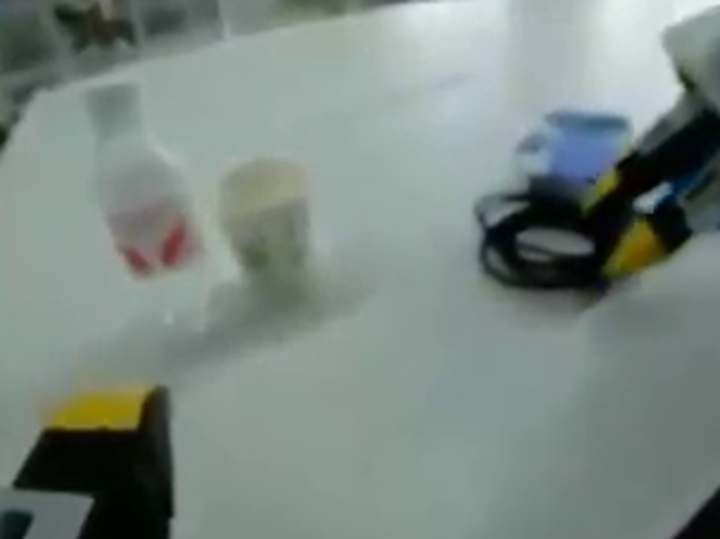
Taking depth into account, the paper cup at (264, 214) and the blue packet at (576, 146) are 32.5 cm apart.
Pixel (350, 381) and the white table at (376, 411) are 2.8 cm apart.
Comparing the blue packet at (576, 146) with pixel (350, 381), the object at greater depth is the blue packet at (576, 146).
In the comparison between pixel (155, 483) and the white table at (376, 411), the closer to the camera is pixel (155, 483).
